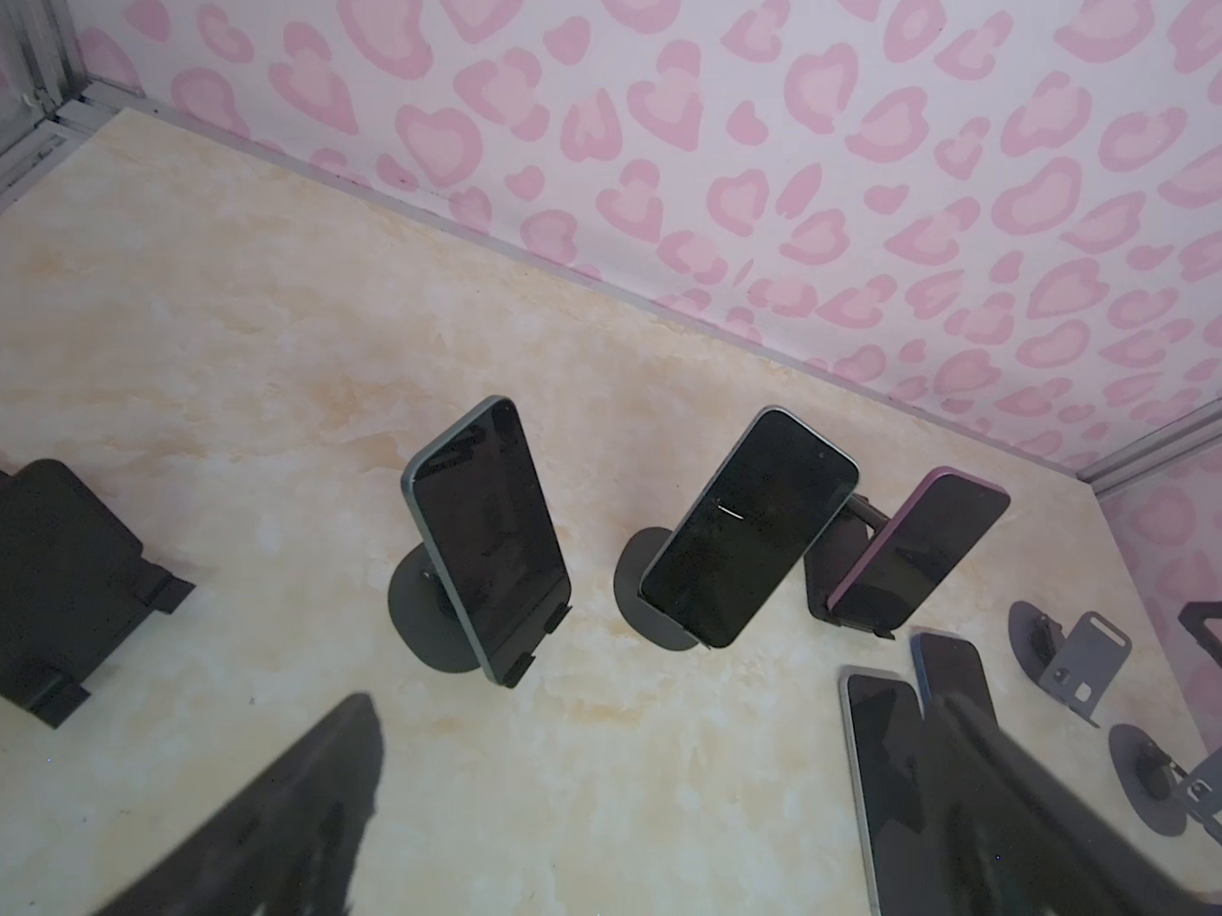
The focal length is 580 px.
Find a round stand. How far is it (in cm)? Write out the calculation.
Pixel: (420, 607)
Edge pixels: (399, 563), (449, 672)
Apparent size = sqrt((449 - 399)^2 + (672 - 563)^2) = 120 px
True size ≈ 7.0 cm
Depth = focal length * true size / apparent size = 580 * 7.0 / 120 = 33.8 cm
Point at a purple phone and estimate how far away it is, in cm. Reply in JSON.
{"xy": [951, 510], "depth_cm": 41.4}
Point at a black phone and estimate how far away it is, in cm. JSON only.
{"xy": [945, 658], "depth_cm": 50.1}
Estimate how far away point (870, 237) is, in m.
0.56
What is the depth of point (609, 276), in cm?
60.7
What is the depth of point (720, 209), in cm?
54.5
